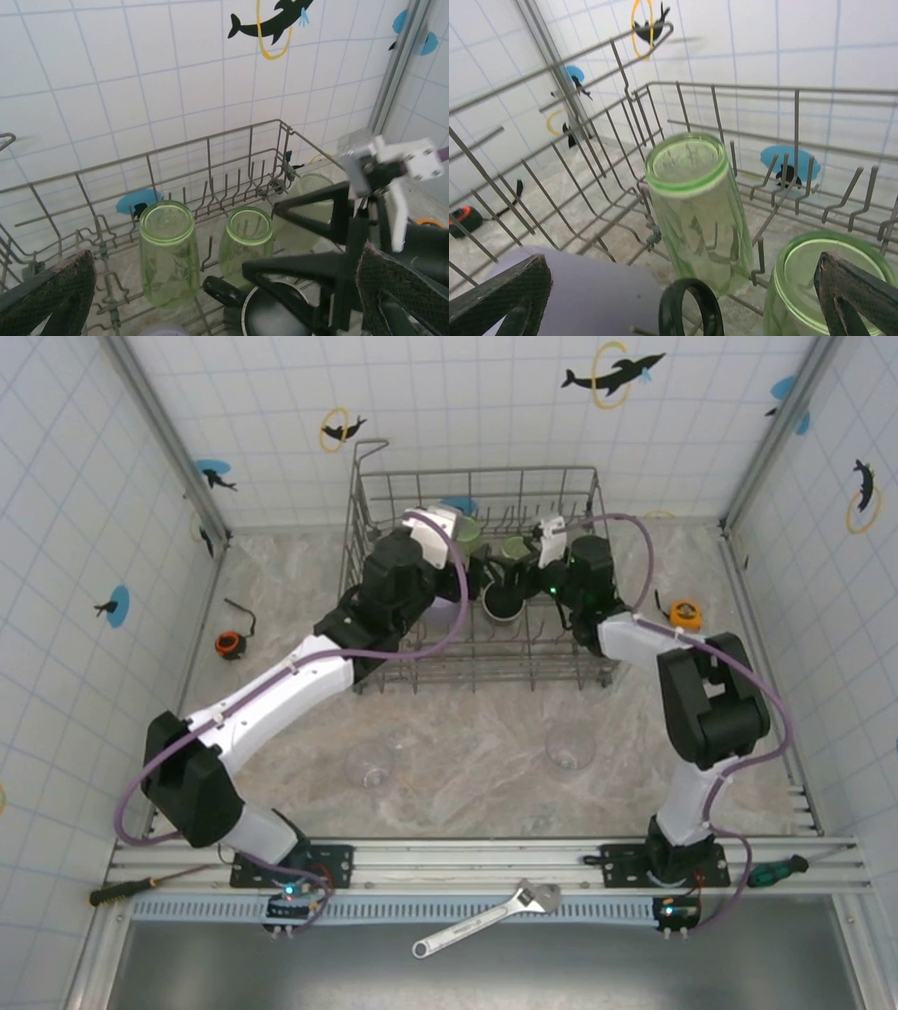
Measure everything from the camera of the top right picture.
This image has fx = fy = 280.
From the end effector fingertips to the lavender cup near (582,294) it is 11 cm.
